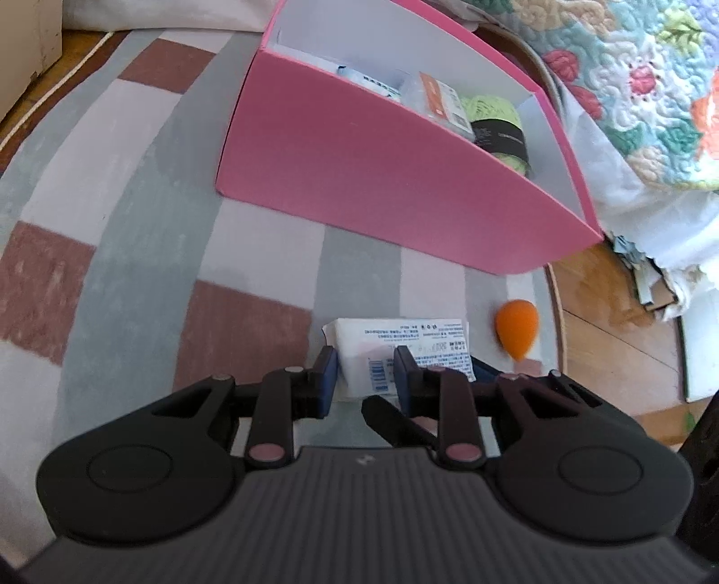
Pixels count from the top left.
[INFO] depth margin the spot at (x=147, y=90) over the spot at (x=184, y=369) (centimeters): 3.5
[INFO] the spot at (x=238, y=481)-to-spot at (x=206, y=37) depth gap (centimeters): 17.5
[INFO] the spot at (x=180, y=172) depth from viewpoint (centimeters): 18.0
[INFO] straight-line distance the spot at (x=305, y=160) to the spot at (x=238, y=481) (centimeters): 14.9
[INFO] the spot at (x=191, y=264) depth value (centimeters): 16.8
[INFO] the spot at (x=305, y=160) z distance from camera (centimeters): 16.4
